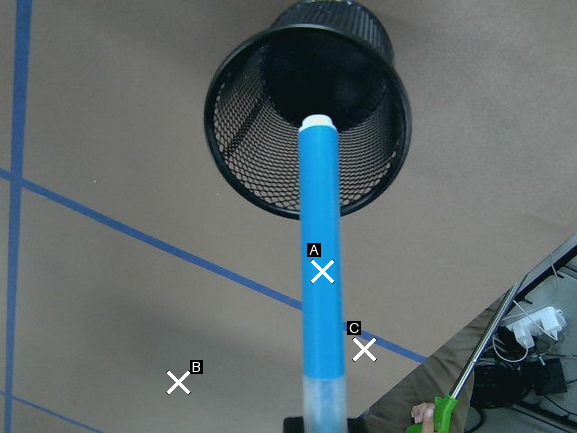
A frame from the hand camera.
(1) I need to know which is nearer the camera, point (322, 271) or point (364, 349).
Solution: point (322, 271)
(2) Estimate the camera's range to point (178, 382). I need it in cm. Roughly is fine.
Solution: 47 cm
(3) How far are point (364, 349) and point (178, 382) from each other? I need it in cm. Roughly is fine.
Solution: 22 cm
